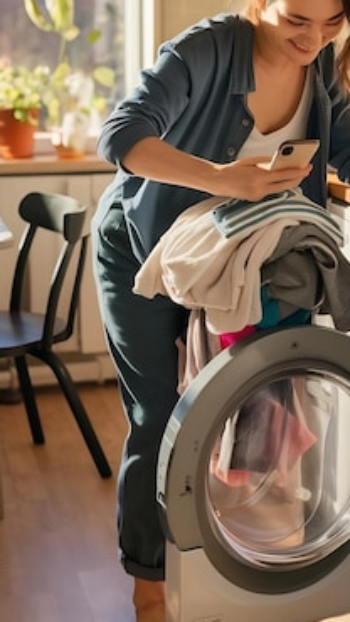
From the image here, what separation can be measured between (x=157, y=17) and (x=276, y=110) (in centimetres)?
190

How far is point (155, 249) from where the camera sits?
2048 millimetres

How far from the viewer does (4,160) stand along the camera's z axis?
13.0 feet

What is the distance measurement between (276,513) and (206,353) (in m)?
0.31

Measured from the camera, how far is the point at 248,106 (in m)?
2.15

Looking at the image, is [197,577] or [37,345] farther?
[37,345]

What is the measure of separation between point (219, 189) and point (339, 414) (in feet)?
1.57

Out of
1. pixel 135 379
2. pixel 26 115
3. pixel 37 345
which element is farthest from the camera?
pixel 26 115

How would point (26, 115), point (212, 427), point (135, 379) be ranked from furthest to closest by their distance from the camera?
point (26, 115)
point (135, 379)
point (212, 427)

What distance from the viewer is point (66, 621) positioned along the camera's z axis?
264 centimetres

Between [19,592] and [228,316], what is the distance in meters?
1.13

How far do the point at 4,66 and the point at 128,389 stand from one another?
1956 millimetres

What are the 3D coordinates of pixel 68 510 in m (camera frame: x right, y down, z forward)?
(-0.27, 0.51, 3.20)

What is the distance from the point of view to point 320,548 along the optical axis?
2.19 metres

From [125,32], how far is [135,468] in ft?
7.02

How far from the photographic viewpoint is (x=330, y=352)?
78.1 inches

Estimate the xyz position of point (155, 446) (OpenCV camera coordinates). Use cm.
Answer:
(-4, 26, 241)

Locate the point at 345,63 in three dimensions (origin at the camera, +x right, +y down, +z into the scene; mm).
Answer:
(313, -455, 2237)

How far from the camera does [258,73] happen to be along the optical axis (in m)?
2.16

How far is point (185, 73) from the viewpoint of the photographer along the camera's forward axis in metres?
2.08

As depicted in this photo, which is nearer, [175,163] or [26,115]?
[175,163]

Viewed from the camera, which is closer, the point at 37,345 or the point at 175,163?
the point at 175,163

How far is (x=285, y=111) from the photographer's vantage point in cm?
221
